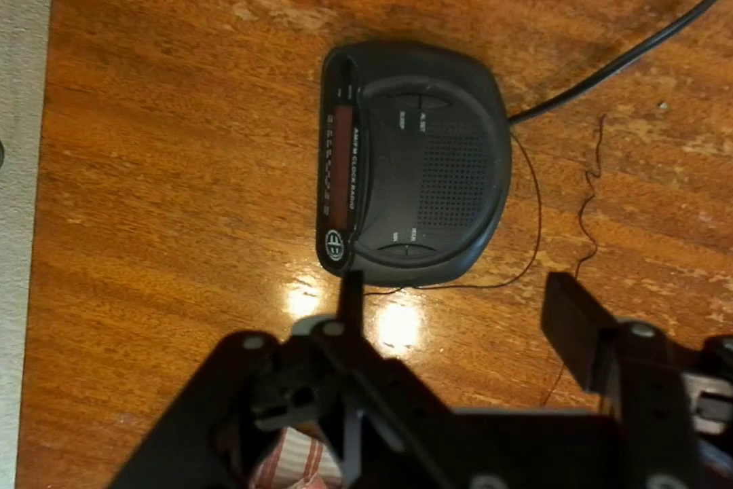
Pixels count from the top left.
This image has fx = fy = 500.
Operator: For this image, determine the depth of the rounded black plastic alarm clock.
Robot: 0.264m.
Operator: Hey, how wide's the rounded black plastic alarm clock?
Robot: 0.110m.
